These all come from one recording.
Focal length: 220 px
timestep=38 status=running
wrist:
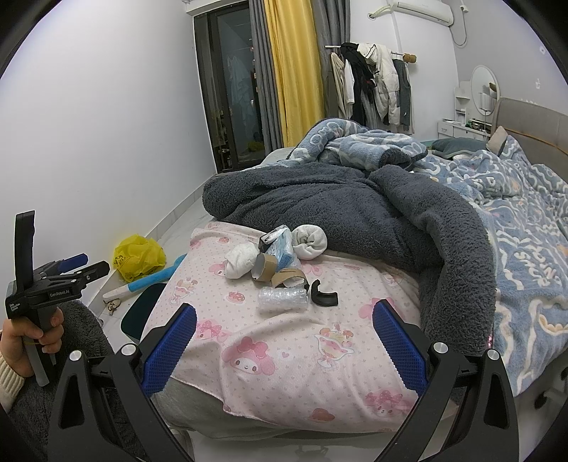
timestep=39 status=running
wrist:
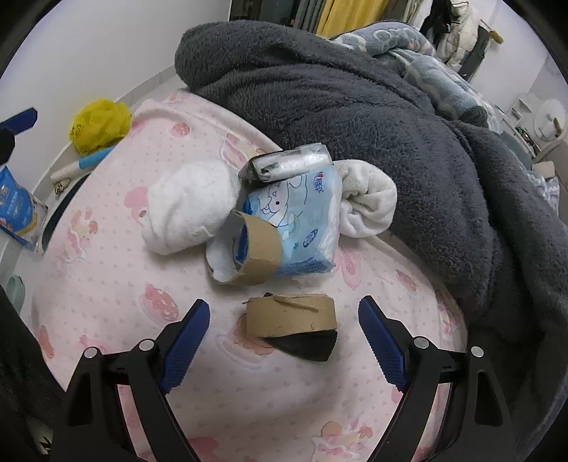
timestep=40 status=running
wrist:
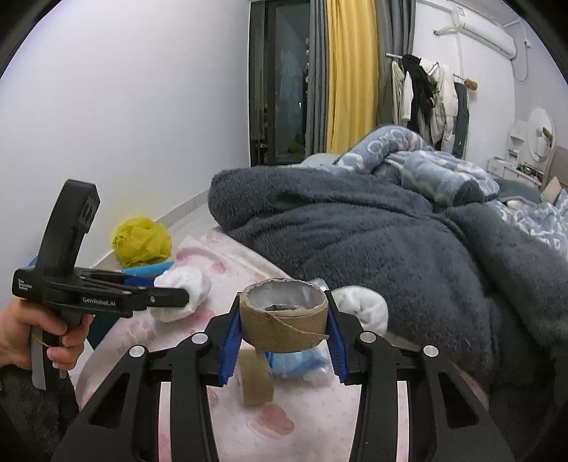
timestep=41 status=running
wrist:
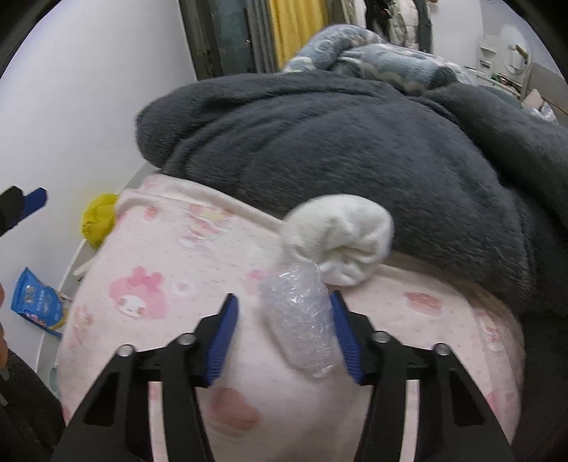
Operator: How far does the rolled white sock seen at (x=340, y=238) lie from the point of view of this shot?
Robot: 11 centimeters from the camera.
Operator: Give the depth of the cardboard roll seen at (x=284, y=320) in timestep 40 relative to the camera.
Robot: It's roughly 9 centimeters from the lens.
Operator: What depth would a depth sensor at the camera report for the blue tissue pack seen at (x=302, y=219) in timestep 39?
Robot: Roughly 12 centimeters.
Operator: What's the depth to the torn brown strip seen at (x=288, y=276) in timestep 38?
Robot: Maybe 30 centimeters.
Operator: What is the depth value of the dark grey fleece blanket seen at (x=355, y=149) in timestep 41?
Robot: Depth: 14 centimeters.
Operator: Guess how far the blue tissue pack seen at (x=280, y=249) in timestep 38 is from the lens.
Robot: About 35 centimeters from the camera.
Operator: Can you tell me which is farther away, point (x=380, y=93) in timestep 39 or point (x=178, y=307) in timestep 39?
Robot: Point (x=380, y=93) in timestep 39 is more distant.
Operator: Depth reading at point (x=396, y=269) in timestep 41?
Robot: That's 14 centimeters.
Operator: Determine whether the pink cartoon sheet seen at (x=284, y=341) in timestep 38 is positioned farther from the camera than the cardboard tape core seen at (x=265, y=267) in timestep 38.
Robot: Nope.
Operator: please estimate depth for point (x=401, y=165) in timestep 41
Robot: 12 centimeters from the camera.
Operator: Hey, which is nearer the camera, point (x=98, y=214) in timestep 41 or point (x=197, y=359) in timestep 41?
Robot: I'd say point (x=197, y=359) in timestep 41.
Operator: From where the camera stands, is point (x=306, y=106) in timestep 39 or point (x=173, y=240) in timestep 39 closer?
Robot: I'd say point (x=173, y=240) in timestep 39.
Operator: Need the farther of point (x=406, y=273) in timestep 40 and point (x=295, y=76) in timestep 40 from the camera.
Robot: Point (x=295, y=76) in timestep 40 is deeper.
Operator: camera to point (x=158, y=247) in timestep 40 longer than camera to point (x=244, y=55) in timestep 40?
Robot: Nope.
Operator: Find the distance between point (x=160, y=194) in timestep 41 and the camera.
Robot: Estimated at 24 centimeters.
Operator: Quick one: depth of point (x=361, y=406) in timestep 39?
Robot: That's 12 centimeters.
